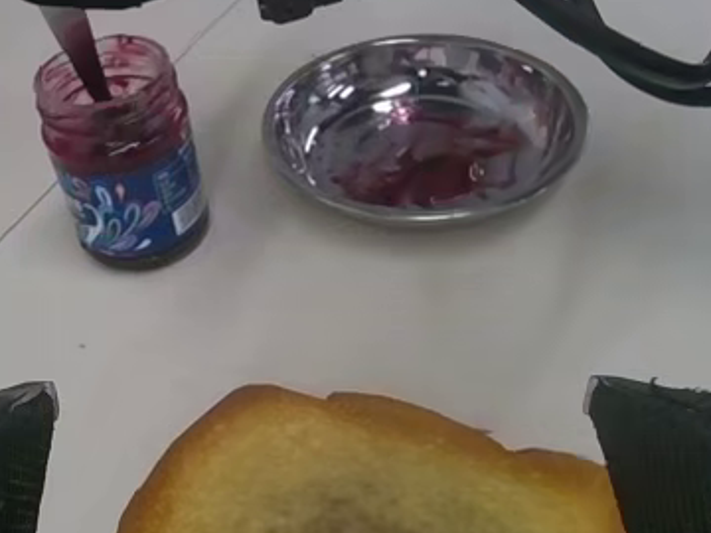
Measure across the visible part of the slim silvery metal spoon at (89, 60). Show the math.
True span ≈ 3.4 cm
Endpoints: (61, 8), (109, 97)
Span in the image = √((109 − 61)² + (97 − 8)²) = 101 px
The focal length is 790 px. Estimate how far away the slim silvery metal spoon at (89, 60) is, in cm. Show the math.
Distance from the camera = focal length × true span ÷ span in the image = 790 × 3.4 ÷ 101 = 26.6 cm
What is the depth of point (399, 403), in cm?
24.8
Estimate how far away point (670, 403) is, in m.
0.084
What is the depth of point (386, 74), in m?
0.383
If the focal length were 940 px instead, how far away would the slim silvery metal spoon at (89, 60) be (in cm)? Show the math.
Distance from the camera = focal length × true span ÷ span in the image = 940 × 3.4 ÷ 101 = 31.6 cm
